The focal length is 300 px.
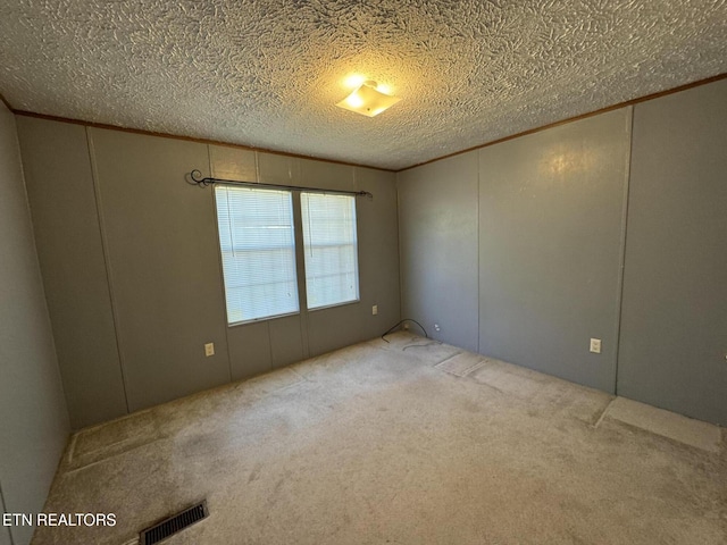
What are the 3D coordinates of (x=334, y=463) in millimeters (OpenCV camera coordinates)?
(-173, 1141, 1783)

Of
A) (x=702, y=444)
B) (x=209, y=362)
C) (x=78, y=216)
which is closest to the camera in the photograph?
(x=702, y=444)

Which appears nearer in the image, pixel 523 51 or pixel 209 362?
pixel 523 51

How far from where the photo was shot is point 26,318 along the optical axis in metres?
1.70

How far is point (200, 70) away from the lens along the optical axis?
159cm

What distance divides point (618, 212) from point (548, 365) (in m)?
1.43

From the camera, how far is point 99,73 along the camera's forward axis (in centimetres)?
157

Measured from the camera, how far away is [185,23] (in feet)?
4.09

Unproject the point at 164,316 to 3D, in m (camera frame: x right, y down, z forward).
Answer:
(-1.68, 0.37, 2.52)

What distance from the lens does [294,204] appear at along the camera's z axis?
317cm

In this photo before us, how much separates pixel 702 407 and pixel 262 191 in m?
3.83

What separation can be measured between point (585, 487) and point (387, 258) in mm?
2938

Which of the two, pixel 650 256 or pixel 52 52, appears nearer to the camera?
pixel 52 52

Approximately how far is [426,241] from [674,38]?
8.35 ft

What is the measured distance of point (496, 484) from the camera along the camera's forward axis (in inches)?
62.6

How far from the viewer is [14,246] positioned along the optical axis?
5.47 feet

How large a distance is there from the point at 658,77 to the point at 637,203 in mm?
805

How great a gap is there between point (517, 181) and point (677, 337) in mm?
1689

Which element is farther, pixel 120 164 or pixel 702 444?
pixel 120 164

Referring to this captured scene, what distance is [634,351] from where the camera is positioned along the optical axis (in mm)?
2287

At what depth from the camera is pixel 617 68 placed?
5.60 ft

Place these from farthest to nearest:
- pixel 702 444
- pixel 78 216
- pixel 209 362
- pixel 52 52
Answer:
pixel 209 362, pixel 78 216, pixel 702 444, pixel 52 52

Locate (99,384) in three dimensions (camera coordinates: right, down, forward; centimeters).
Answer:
(-201, 85, 227)
